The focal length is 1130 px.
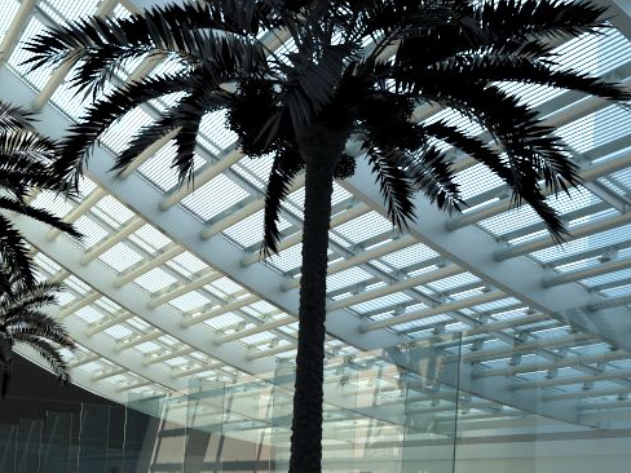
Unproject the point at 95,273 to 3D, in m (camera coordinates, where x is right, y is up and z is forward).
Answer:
(-5.30, -0.89, 27.32)

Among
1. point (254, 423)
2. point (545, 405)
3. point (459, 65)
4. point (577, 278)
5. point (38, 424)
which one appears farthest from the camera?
point (38, 424)

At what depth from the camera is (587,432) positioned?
26.6 ft

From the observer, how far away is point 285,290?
2259cm

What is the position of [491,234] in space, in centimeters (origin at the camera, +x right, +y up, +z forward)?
(271, 0, 1776)

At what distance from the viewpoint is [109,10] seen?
16.9 metres

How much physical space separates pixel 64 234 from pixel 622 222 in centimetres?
1575

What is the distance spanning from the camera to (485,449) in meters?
9.22

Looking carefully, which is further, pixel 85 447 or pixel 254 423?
pixel 85 447

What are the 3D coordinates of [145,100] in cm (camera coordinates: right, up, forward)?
(-150, 117, 1030)

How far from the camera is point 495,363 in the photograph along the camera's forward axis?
9.31 m

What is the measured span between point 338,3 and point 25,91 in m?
12.8

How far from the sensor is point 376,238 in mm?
19644

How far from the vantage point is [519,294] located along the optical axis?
1770 centimetres

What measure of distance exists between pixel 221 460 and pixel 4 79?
9.67 meters

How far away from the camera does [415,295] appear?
20565 millimetres

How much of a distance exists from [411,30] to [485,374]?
9.35 feet

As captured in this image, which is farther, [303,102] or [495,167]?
[495,167]

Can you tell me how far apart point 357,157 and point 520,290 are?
3.38 metres

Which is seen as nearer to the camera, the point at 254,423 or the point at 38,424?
the point at 254,423

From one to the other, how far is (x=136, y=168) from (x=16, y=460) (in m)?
9.90

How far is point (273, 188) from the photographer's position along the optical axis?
1185 cm

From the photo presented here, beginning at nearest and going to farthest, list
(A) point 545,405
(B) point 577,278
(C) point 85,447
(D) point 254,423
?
(A) point 545,405, (D) point 254,423, (B) point 577,278, (C) point 85,447
